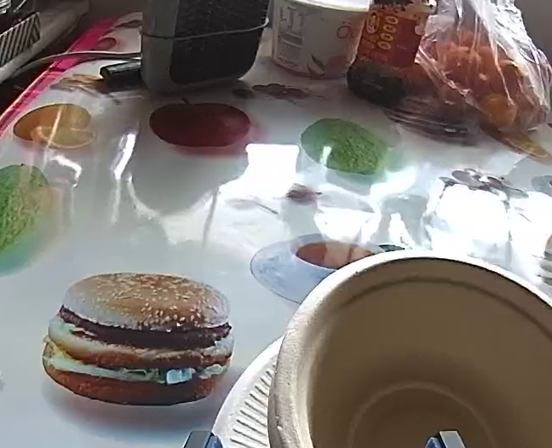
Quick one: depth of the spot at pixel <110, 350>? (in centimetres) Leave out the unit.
23.8
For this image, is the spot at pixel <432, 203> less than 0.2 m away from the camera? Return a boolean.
false
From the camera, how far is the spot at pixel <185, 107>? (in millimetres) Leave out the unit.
441
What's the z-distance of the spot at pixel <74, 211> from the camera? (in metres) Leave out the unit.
0.314
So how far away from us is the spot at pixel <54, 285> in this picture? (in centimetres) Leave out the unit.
26.4
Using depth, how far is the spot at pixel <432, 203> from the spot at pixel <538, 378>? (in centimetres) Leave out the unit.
21.0
